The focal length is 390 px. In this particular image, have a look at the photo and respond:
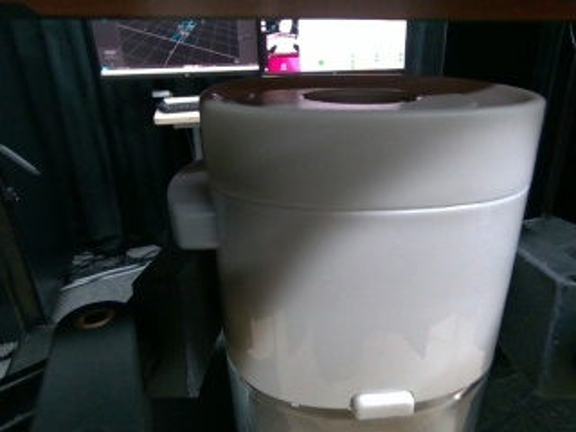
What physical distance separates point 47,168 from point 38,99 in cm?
27.3

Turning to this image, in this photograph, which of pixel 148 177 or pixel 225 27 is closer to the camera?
pixel 225 27

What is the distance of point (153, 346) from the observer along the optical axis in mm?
74

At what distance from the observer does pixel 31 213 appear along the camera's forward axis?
1.410 meters

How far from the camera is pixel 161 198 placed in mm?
1903

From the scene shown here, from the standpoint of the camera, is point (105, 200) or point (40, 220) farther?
point (105, 200)

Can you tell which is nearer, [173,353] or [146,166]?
[173,353]

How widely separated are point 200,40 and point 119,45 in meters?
0.286

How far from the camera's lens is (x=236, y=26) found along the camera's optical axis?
1.528 metres

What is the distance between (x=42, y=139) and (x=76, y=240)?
487 mm

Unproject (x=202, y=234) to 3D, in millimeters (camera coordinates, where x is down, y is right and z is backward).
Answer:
(3, -16, -73)

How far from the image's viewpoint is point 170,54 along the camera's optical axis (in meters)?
1.479

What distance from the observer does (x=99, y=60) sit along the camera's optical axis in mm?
1404

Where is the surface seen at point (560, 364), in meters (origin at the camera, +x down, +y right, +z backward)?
(0.027, 0.050, -0.069)

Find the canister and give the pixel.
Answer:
[369,270]

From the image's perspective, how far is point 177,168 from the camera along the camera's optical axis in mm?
1871

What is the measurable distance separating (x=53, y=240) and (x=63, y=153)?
370mm

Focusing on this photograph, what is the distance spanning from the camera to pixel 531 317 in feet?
0.238
